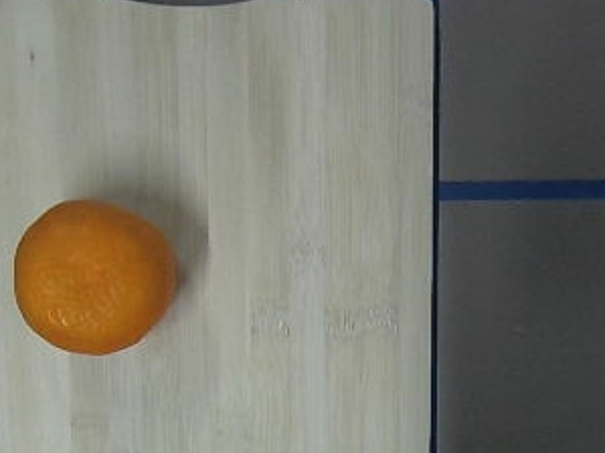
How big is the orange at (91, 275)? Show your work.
Physical size ≈ 7.1 cm
Endpoints: (36, 331), (146, 221)
Size in pixels = √((146 − 36)² + (331 − 221)²) = 156 px
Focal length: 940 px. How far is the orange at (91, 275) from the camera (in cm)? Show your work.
Distance = focal length × physical size / size in pixels = 940 × 7.1 / 156 = 42.8 cm
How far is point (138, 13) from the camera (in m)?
0.462
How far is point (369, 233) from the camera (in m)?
0.479
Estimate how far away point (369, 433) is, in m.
0.499
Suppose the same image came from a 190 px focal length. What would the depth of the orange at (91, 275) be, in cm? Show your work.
Distance = focal length × physical size / size in pixels = 190 × 7.1 / 156 = 8.6 cm
